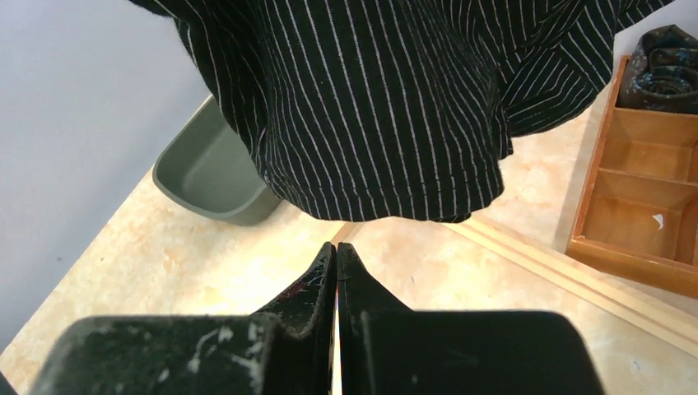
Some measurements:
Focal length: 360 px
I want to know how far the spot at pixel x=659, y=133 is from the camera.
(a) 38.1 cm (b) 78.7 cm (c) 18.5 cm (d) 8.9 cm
(a) 38.1 cm
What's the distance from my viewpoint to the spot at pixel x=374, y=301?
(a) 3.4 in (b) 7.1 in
(a) 3.4 in
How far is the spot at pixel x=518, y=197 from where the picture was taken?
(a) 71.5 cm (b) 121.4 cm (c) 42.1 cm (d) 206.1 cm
(c) 42.1 cm
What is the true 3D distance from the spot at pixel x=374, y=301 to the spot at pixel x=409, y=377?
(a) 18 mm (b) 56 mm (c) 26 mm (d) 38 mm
(b) 56 mm
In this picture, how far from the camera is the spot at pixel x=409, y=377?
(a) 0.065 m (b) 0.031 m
(b) 0.031 m
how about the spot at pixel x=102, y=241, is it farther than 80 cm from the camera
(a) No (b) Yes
(a) No
